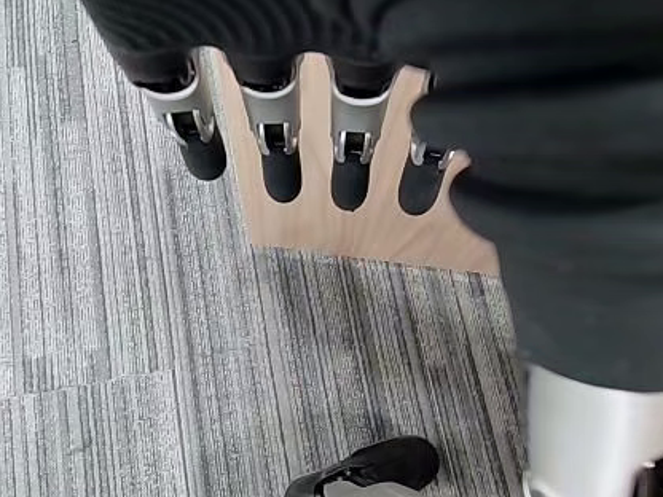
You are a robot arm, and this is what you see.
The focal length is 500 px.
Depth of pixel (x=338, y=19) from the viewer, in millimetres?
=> Approximately 73 millimetres.
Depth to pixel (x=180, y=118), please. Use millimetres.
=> Around 147 millimetres.
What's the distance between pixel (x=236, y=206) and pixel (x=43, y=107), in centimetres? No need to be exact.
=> Best guess: 30 centimetres.
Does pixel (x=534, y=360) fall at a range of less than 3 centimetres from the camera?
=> No.
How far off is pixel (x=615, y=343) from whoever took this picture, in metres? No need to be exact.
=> 0.06 metres or so.
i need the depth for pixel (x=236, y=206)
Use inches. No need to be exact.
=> Somewhere near 27 inches.
